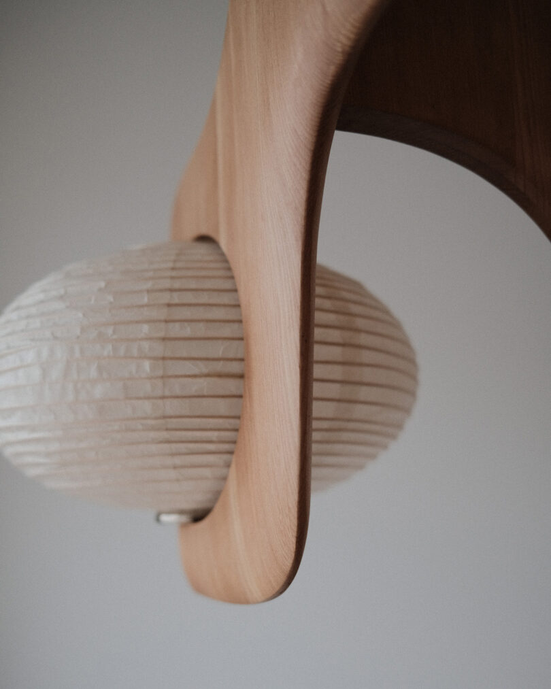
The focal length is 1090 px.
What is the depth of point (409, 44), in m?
0.709
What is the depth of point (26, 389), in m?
0.707
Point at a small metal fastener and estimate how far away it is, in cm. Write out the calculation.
Position in the image: (177, 517)
Edges: (155, 517), (205, 516)
Span in the image = √((205 - 155)² + (517 - 516)²) = 50 px
Real span ≈ 3.6 cm
Depth = focal length · real span / span in the image = 1090 · 3.6 / 50 = 78.5 cm
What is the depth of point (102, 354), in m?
0.686
